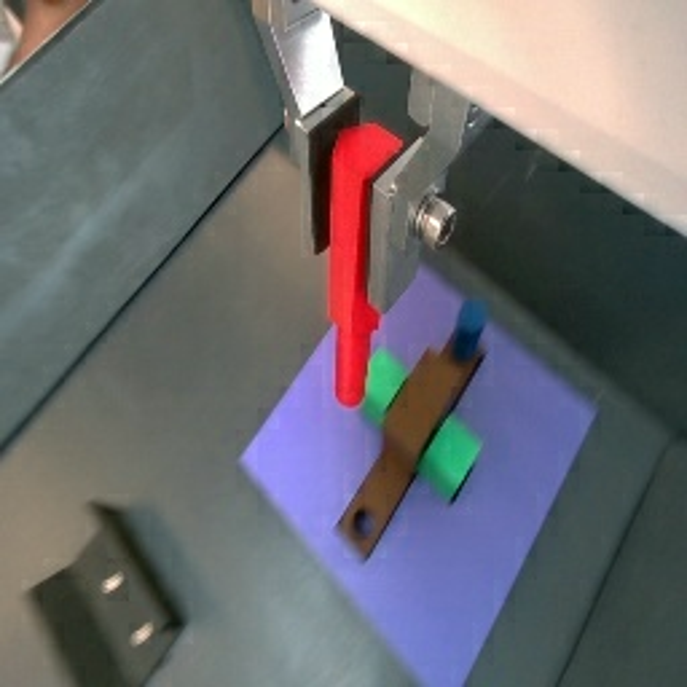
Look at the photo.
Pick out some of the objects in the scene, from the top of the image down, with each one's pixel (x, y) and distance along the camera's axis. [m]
blue peg: [470, 320], 0.335 m
brown bracket: [436, 385], 0.309 m
green cylinder: [454, 446], 0.319 m
purple square board: [441, 575], 0.341 m
black metal bracket: [108, 615], 0.400 m

